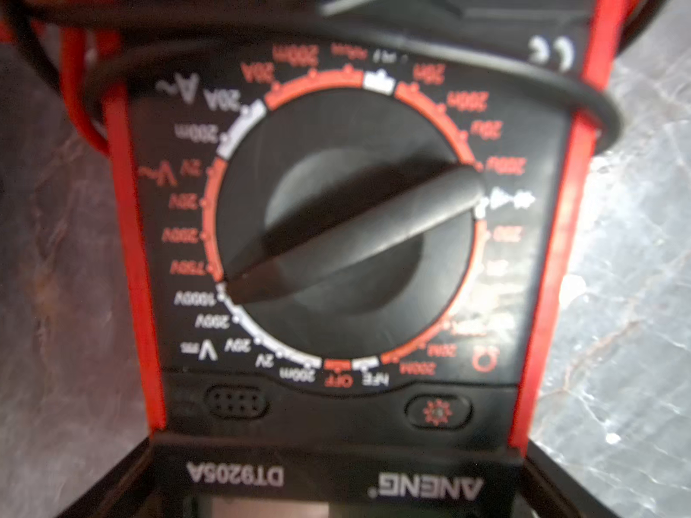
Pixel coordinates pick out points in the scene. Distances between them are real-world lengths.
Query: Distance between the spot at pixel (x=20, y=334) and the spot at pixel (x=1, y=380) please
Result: 2.1cm
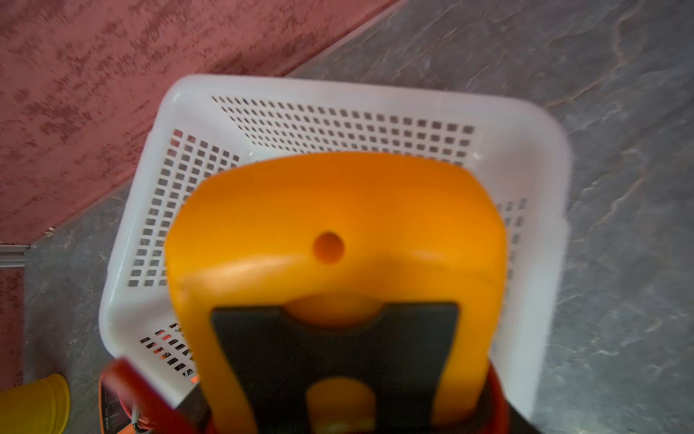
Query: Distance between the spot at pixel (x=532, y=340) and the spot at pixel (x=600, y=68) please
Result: 24.6cm
